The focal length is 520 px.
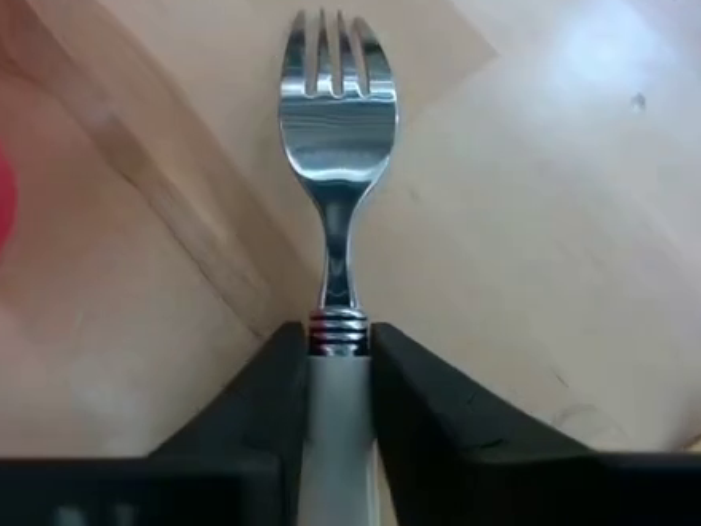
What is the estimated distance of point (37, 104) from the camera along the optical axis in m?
0.088

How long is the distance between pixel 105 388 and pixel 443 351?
6.2cm

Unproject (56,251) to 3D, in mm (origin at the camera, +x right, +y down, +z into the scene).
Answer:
(-51, -2, 86)

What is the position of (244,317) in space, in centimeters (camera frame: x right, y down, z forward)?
(-1.9, 1.0, 9.2)

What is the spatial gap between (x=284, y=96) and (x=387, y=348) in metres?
0.049

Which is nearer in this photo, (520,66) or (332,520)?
(332,520)

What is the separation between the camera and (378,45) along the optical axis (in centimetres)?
10.1

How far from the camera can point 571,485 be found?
1.63 inches

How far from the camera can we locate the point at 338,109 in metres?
0.094

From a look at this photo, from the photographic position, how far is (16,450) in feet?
0.261

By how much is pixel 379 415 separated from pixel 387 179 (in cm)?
4.5

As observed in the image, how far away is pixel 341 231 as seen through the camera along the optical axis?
9.4 cm

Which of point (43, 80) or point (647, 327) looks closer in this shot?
point (43, 80)

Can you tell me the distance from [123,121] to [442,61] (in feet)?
0.216

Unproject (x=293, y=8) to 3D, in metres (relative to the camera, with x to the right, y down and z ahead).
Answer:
(-0.012, -0.052, 0.104)

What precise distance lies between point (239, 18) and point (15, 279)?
2.56 inches

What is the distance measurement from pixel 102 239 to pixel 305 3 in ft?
0.204

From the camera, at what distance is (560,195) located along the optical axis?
0.370 ft

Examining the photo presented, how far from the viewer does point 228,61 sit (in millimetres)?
99

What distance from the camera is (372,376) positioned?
95mm

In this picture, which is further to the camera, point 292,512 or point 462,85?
point 462,85
